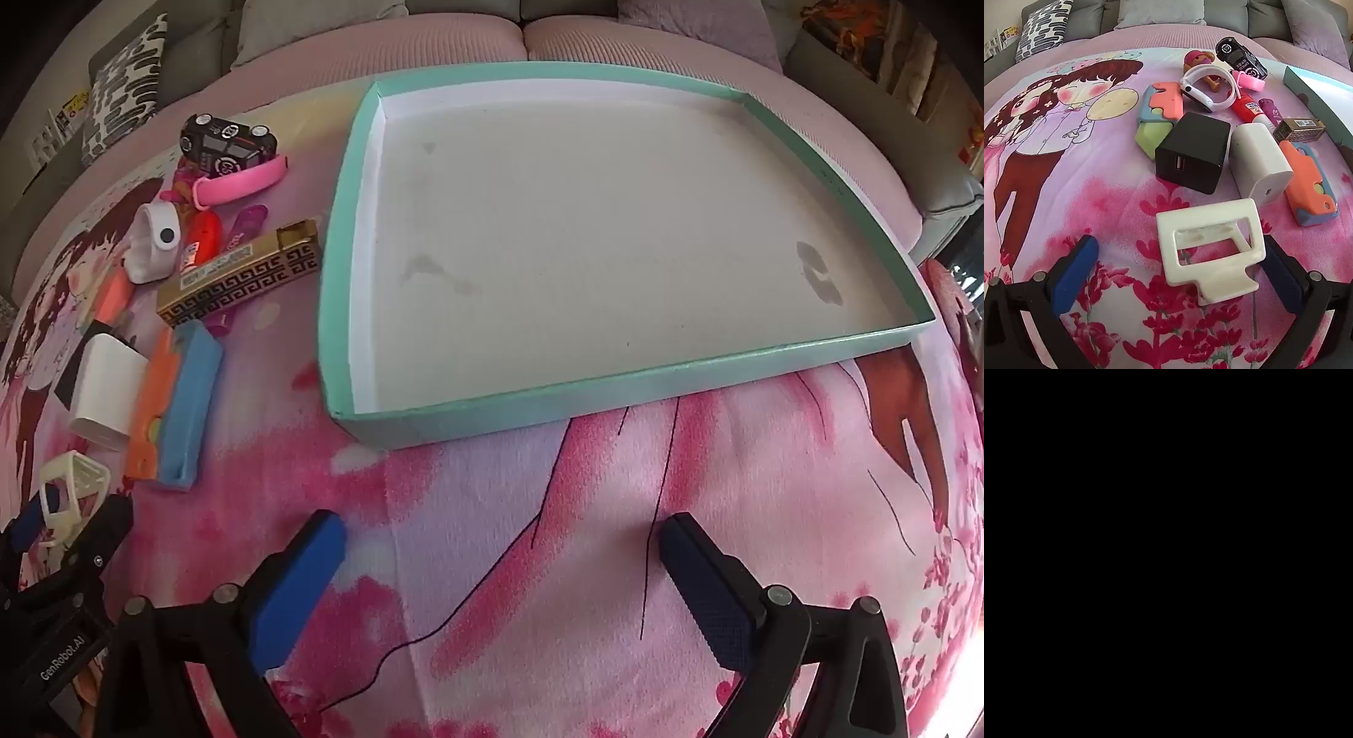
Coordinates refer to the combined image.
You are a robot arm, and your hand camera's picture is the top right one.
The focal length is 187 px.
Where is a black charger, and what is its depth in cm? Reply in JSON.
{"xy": [1192, 152], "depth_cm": 10.8}
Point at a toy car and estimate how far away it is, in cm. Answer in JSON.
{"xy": [1241, 57], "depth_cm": 16.8}
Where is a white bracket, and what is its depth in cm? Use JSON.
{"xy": [1208, 248], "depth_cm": 10.1}
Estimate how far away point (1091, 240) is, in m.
0.094
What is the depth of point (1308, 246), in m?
0.098
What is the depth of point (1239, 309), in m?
0.079
